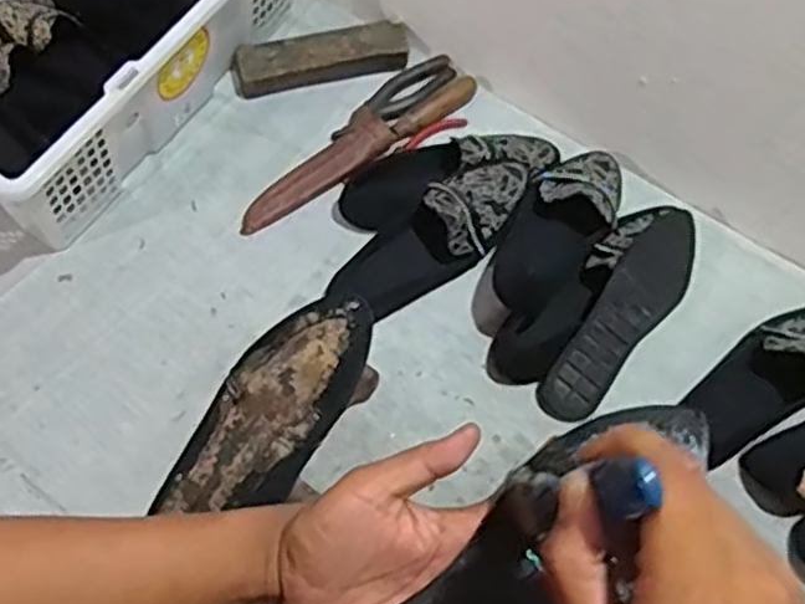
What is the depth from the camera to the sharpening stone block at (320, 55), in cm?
96.5
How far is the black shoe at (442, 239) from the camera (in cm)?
83.7
